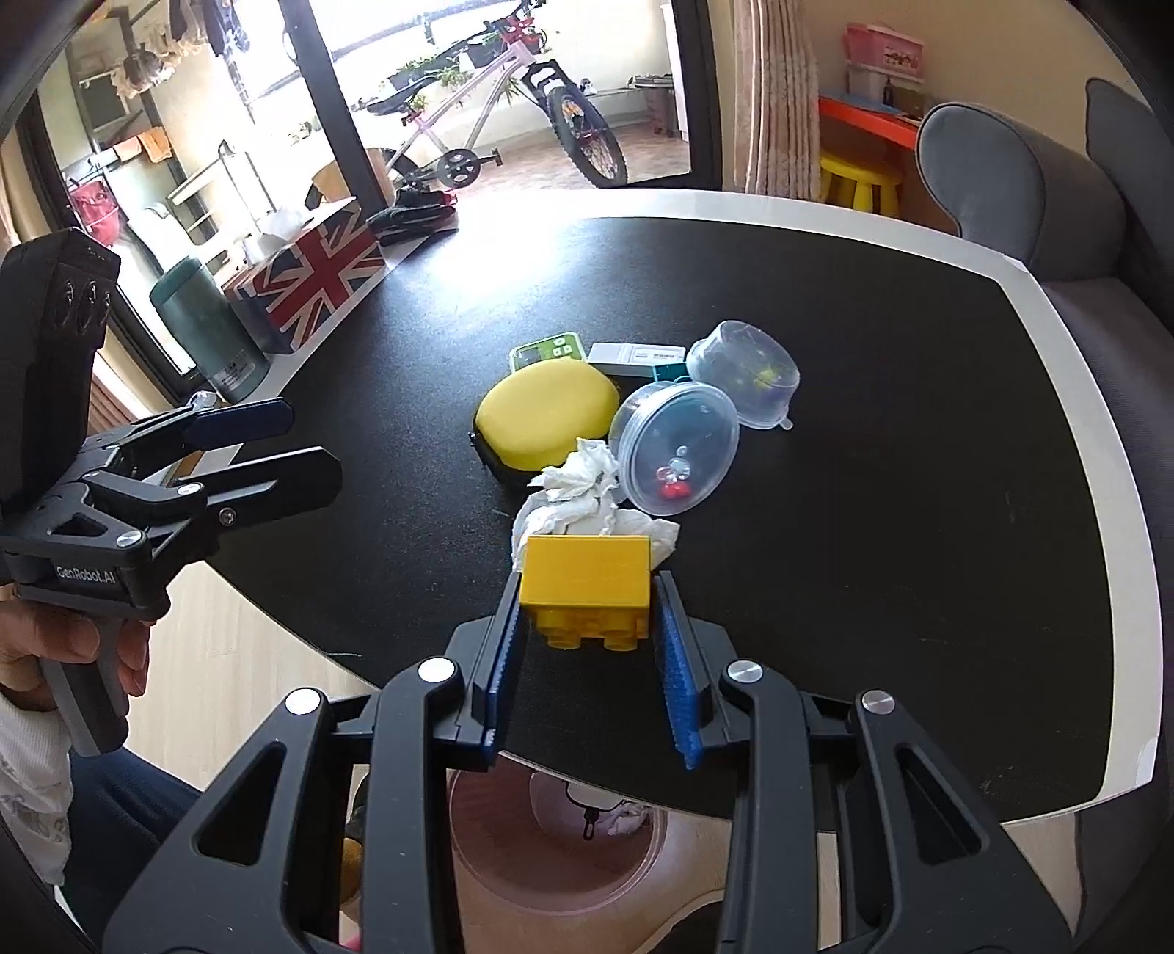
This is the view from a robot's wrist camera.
- If a point cloud filter discards everything beyond a cutoff distance, which of the white tissue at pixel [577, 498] or the yellow toy brick at pixel [585, 588] could survive while the other is cut?
[A] the yellow toy brick
[B] the white tissue
- A
- First claim: the white tissue is closer to the camera than the yellow toy brick at pixel [585, 588]. Second claim: the yellow toy brick at pixel [585, 588] is closer to the camera than the white tissue. Which should be rejected, the second claim or the first claim?
[A] the first claim
[B] the second claim
- A
